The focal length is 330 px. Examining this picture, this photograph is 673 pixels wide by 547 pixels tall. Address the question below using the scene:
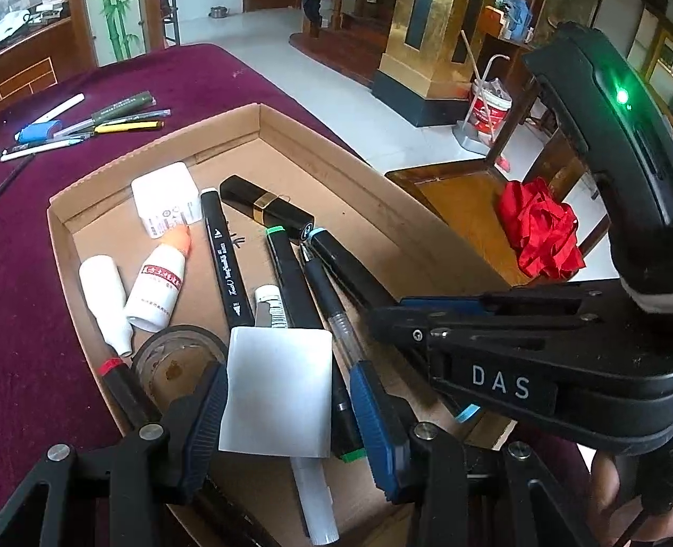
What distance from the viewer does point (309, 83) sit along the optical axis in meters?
2.04

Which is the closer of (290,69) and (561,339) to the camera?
(561,339)

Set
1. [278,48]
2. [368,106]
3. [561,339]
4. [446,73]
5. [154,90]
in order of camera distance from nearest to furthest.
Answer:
[561,339]
[154,90]
[446,73]
[368,106]
[278,48]

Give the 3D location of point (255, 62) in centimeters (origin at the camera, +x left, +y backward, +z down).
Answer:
(58.1, -218.9, -170.3)

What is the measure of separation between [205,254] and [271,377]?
0.11 meters

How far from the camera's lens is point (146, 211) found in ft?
0.63

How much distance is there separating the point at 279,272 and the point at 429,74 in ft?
6.44

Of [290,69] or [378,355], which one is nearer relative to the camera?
[378,355]

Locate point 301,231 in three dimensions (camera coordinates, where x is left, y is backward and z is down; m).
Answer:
(0.023, -0.210, -0.027)

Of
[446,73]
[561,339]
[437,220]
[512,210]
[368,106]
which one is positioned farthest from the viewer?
[368,106]

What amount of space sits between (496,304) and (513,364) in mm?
84

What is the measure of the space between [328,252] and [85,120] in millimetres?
380

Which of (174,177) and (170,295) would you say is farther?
(174,177)

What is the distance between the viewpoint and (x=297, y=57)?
237.1 cm

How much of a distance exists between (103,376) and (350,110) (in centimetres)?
205.9

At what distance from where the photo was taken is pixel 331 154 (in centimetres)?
24.0

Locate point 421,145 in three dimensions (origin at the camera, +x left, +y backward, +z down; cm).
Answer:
(-51.4, -176.9, -73.6)

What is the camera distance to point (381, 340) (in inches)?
6.36

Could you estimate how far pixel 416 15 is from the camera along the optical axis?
1459 millimetres

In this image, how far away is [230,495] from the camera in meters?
0.13

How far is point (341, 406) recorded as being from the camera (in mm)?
150

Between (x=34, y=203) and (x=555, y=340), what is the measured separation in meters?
0.39

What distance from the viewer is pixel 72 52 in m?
0.62
